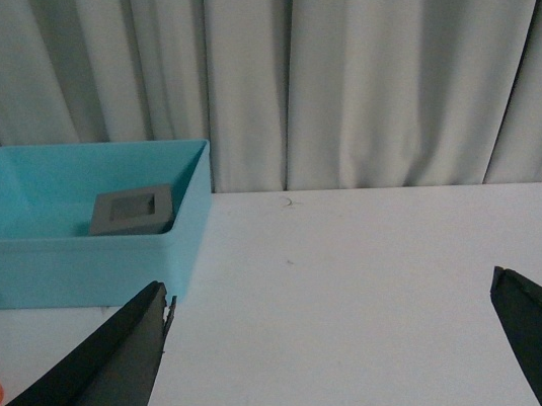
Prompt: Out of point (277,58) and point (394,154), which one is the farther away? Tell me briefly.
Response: Looks like point (394,154).

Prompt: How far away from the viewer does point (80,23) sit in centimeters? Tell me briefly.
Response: It's about 50.6 centimeters away.

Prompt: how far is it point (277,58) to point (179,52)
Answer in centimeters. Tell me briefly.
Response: Roughly 12.8 centimeters in a straight line.

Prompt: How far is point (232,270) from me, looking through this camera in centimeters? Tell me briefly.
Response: That's 50.7 centimeters.

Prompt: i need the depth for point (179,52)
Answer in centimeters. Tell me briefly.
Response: 51.4 centimeters from the camera.

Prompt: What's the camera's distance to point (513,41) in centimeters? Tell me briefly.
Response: Estimated at 50.8 centimeters.

